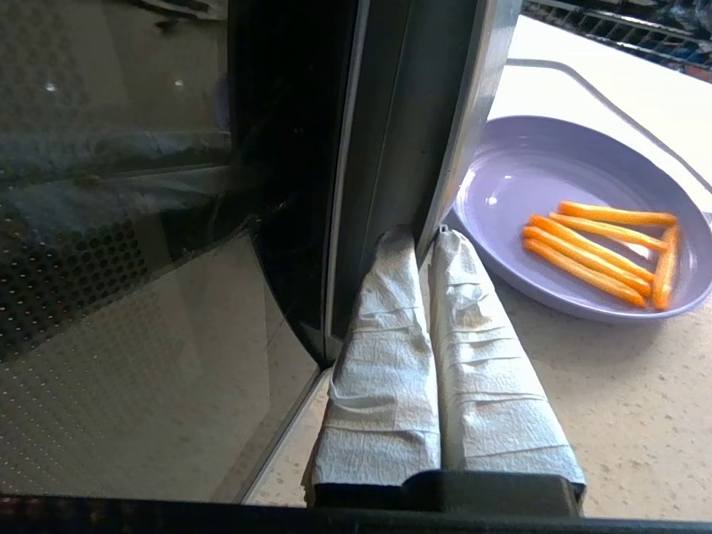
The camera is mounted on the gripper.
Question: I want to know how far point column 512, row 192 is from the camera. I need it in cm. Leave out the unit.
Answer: 36.5

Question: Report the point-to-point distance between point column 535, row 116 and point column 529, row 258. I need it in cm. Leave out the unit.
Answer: 13.6

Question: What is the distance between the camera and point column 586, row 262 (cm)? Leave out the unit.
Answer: 31.9

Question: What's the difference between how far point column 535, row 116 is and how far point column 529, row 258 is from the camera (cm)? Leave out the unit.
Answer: 6.2

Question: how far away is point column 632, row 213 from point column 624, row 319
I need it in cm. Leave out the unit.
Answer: 12.1

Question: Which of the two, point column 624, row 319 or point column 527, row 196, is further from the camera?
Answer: point column 527, row 196

